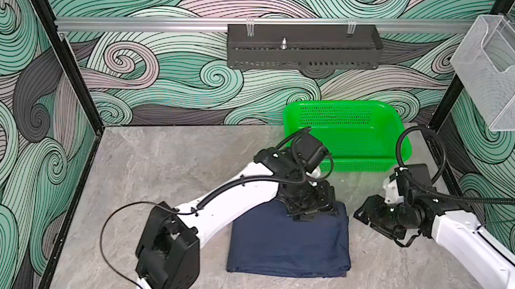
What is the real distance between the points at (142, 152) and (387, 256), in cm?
81.1
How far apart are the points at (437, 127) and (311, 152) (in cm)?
81.3
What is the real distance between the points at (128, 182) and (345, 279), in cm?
69.0
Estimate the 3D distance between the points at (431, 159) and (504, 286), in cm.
77.2
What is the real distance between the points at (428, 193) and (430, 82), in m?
0.661
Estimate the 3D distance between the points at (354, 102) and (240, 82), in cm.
40.0
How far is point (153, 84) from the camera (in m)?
1.165
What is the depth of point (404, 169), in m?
0.697
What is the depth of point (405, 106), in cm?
124.9
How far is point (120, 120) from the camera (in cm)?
128.1
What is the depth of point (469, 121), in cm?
110.7
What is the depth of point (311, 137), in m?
0.698
